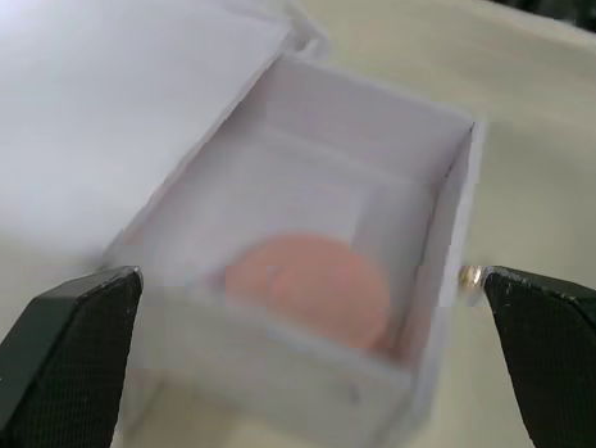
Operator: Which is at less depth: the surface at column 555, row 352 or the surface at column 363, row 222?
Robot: The closer one is the surface at column 555, row 352.
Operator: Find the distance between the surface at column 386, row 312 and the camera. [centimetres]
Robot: Close to 16.3 centimeters.
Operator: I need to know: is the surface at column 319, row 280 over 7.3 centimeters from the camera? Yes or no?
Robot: Yes.
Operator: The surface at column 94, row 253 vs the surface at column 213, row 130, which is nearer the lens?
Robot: The surface at column 94, row 253 is nearer.
